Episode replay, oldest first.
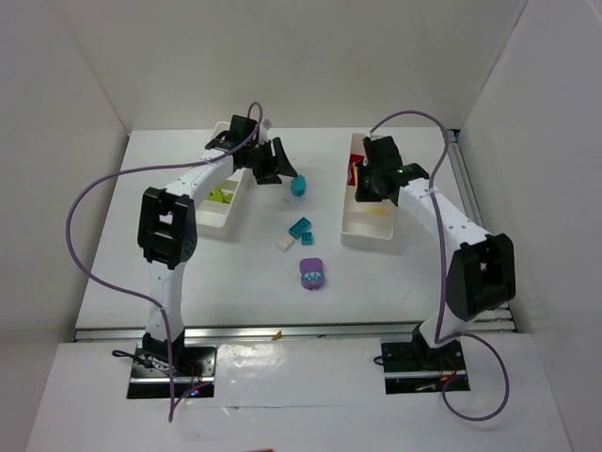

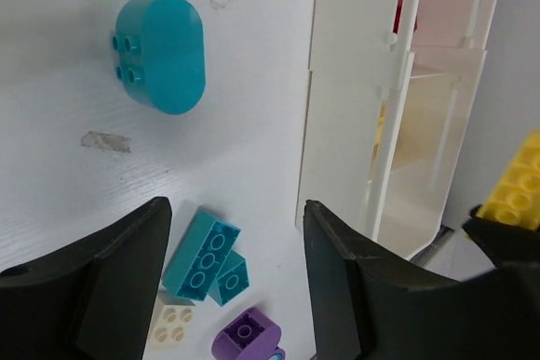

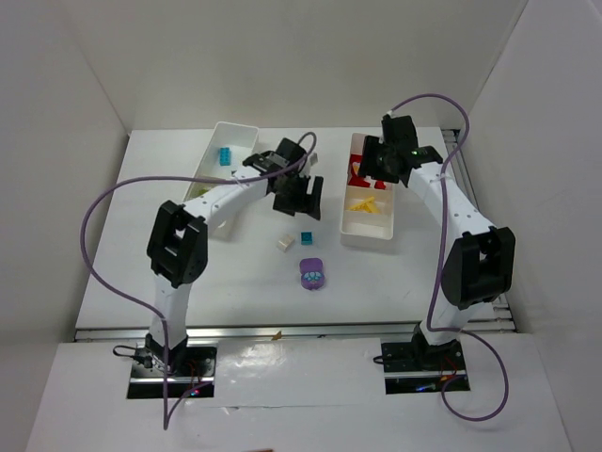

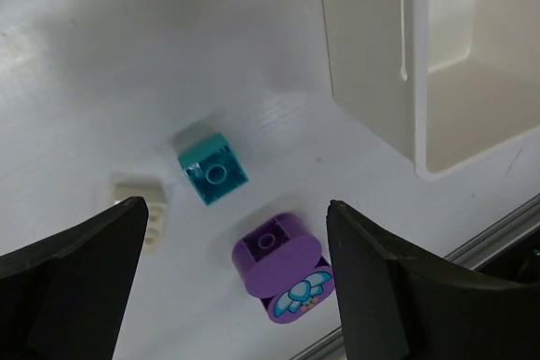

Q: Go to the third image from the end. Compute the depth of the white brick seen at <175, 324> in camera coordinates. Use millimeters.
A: 278
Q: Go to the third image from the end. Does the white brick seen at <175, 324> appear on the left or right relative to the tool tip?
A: left
